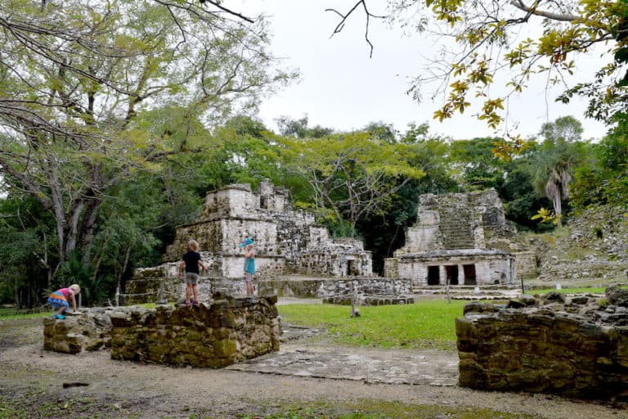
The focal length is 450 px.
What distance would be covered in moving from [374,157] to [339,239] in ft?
20.8

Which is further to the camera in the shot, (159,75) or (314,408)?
(159,75)

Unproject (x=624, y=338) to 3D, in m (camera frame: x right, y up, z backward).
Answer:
(2.19, -0.91, -3.16)

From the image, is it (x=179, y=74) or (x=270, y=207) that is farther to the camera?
(x=270, y=207)

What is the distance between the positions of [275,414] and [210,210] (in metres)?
13.9

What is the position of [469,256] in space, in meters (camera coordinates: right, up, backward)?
(5.85, -1.77, -16.83)

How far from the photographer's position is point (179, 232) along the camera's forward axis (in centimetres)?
1736

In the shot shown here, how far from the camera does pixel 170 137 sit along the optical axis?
14477 mm

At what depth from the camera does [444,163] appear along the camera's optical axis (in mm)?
27062

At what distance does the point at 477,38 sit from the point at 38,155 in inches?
233

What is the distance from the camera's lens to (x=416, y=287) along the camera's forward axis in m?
17.1

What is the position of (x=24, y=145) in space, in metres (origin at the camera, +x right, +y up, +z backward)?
(-5.80, 1.28, -8.95)

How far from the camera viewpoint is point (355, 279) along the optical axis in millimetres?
13898

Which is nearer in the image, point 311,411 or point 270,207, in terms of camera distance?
point 311,411

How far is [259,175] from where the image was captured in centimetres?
2445

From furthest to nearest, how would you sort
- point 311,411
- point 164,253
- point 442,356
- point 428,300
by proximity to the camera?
point 164,253, point 428,300, point 442,356, point 311,411

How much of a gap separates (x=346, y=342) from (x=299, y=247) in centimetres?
1184

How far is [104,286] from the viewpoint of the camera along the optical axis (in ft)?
49.9

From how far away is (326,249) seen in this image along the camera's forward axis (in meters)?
17.2

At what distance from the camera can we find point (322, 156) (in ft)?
77.3

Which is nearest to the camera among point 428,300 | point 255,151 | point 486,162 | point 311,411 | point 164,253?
point 311,411

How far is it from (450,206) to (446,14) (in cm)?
2057

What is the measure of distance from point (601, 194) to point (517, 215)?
921 inches
